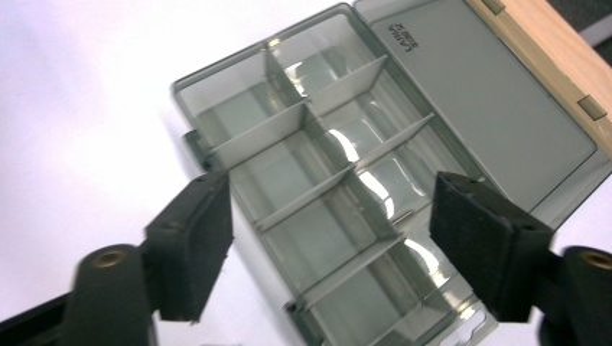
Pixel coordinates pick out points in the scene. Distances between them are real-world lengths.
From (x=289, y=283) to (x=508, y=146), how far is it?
0.623ft

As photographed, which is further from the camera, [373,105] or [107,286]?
[373,105]

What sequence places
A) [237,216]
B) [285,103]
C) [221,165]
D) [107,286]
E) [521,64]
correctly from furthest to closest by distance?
1. [521,64]
2. [285,103]
3. [237,216]
4. [221,165]
5. [107,286]

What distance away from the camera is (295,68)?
0.792 feet

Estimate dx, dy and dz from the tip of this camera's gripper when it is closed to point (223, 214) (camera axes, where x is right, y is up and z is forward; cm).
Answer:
(-3.2, -0.5, -2.2)

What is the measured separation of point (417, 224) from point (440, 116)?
2.91 inches

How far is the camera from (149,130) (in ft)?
0.718

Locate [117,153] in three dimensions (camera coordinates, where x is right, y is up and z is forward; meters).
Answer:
(-0.128, 0.013, 0.212)

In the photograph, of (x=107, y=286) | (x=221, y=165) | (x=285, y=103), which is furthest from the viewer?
(x=285, y=103)

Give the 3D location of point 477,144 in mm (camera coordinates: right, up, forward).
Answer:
(126, 20, 229)

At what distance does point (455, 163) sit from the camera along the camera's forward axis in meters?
0.227

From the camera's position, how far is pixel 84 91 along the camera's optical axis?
22.3 cm

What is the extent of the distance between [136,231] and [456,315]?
194 millimetres

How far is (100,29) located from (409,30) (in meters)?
0.238

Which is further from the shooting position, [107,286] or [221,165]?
[221,165]

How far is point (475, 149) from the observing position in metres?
0.228

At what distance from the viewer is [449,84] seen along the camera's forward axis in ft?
0.786

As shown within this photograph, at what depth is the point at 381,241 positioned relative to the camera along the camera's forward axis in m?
0.191

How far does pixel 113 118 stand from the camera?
219 mm

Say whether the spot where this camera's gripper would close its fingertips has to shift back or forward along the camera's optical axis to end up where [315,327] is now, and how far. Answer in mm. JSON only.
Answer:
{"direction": "forward", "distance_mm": 42}

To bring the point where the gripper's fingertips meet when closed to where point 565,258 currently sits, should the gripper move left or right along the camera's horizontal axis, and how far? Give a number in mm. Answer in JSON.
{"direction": "right", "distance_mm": 43}

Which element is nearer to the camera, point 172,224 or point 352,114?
point 172,224

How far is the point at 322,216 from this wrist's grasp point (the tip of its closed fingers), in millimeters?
101

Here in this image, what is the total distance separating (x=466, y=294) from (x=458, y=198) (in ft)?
0.375

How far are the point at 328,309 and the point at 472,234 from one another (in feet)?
0.453

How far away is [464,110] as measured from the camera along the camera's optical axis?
0.774 ft

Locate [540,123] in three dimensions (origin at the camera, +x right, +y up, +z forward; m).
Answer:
(0.181, 0.038, 0.240)
